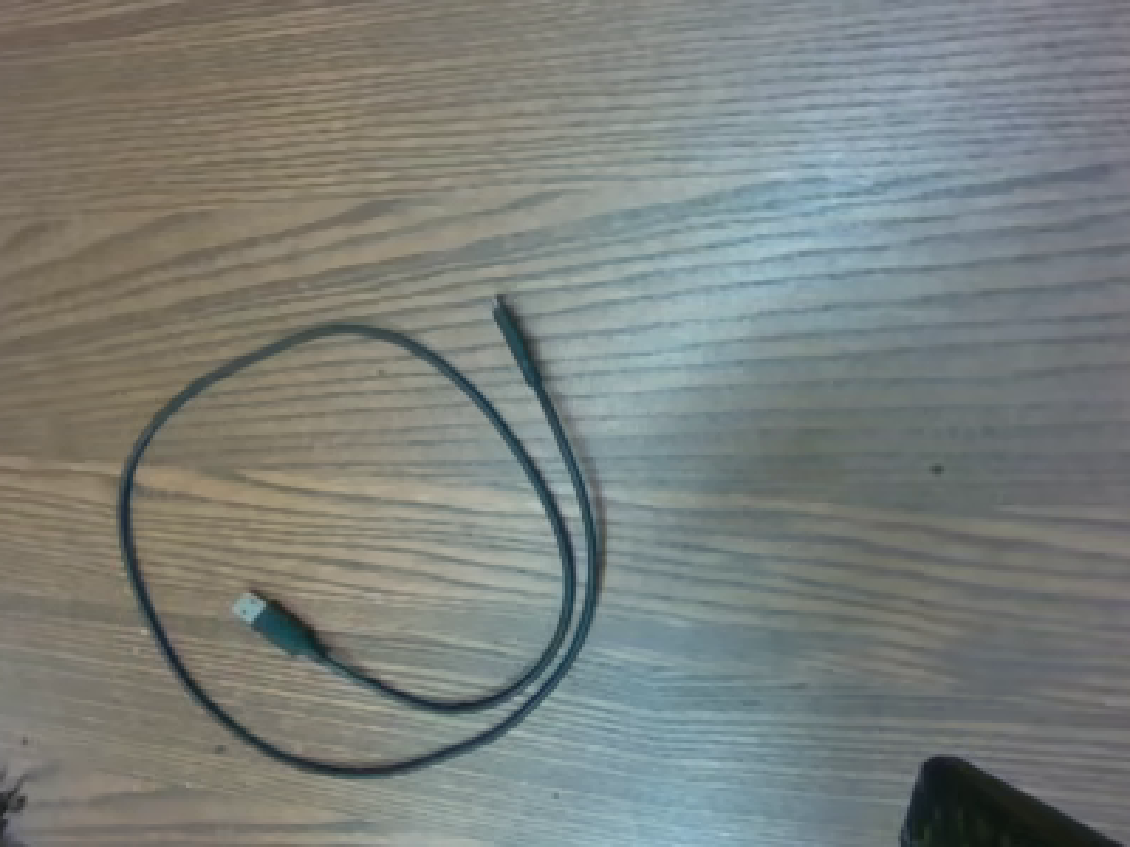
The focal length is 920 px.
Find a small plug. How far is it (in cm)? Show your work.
Position in the image: (275, 622)
Edge pixels: (240, 600), (324, 656)
Span in pixels = √((324 - 240)² + (656 - 600)²) = 101 px
Actual span ≈ 4.8 cm
Depth = focal length · actual span / span in pixels = 920 · 4.8 / 101 = 43.7 cm
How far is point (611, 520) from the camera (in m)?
0.375
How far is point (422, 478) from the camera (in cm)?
39.9
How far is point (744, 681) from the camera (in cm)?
36.5
